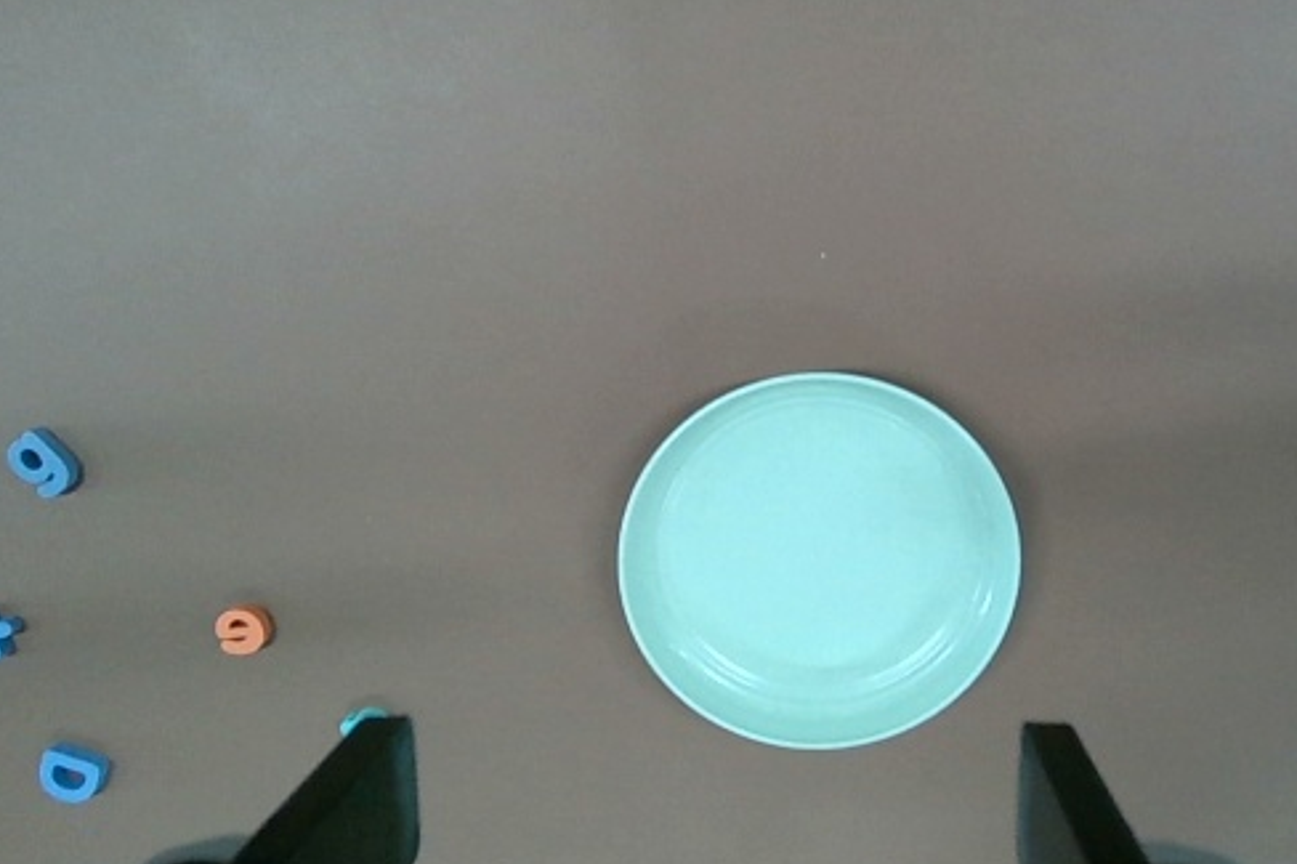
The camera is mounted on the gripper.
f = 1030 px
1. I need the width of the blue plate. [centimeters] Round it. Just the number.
20
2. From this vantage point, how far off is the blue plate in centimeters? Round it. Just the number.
52
